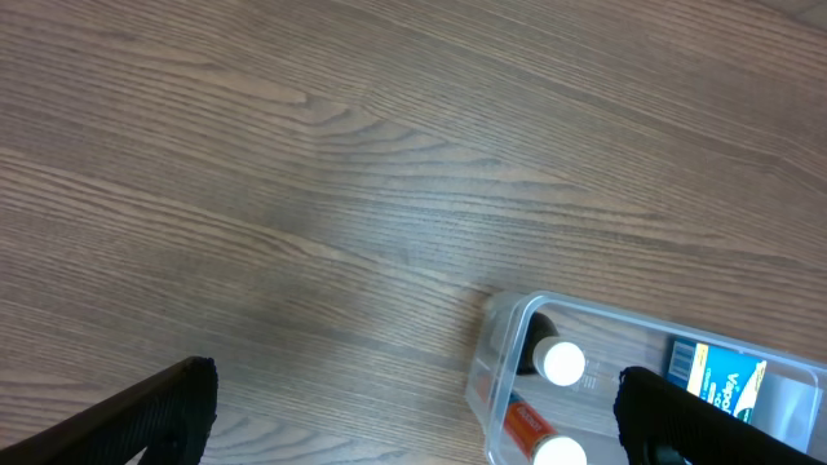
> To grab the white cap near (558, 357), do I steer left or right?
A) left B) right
B
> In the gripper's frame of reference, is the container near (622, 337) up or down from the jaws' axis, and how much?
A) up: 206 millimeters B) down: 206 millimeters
B
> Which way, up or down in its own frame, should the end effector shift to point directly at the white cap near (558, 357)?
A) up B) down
B
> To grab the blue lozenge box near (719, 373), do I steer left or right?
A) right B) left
A
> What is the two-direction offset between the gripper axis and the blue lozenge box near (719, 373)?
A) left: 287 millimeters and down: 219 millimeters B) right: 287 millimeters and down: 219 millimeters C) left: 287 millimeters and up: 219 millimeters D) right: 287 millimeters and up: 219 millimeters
B
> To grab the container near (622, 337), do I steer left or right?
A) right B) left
A
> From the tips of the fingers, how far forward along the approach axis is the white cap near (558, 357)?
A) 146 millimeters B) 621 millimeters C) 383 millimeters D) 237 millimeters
A
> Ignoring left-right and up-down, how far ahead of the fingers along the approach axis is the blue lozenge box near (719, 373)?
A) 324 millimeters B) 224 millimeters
B
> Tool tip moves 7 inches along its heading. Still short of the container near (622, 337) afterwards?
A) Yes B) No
A
